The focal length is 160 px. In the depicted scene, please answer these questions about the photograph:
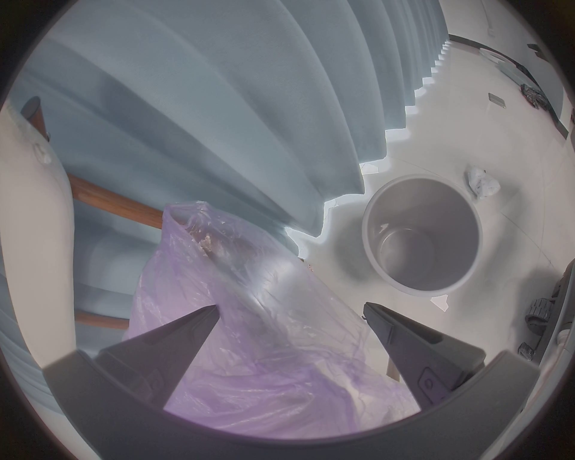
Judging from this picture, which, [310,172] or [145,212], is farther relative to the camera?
[310,172]

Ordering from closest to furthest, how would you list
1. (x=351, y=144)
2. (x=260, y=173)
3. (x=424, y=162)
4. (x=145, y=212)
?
1. (x=145, y=212)
2. (x=260, y=173)
3. (x=351, y=144)
4. (x=424, y=162)

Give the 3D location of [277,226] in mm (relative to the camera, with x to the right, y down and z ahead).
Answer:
(-37, -16, 581)

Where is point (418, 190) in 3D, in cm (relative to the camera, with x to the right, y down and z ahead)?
(28.2, -8.6, 26.7)

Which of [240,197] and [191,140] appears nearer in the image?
[191,140]

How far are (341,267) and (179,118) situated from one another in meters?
0.550

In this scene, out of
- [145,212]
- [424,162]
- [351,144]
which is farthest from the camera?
[424,162]

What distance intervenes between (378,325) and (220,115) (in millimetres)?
307

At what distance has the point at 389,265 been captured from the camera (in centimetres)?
42.1

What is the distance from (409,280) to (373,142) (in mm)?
459

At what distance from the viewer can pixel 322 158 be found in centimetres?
38.6

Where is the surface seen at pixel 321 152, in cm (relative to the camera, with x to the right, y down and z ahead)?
(8.8, -20.1, 36.8)

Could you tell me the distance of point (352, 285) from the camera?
464 mm

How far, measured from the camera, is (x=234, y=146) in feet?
0.732

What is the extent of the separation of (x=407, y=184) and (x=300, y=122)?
10.35 inches

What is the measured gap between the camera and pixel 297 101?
24.7 cm

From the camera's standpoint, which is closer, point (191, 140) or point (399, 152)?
point (191, 140)

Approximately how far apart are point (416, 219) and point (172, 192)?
57.0 cm

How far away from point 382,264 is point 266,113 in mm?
515

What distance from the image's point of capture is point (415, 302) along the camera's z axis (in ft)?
1.134

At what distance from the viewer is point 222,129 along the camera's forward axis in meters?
0.201

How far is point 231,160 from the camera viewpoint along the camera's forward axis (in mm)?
229

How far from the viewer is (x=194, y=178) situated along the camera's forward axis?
10.49 inches
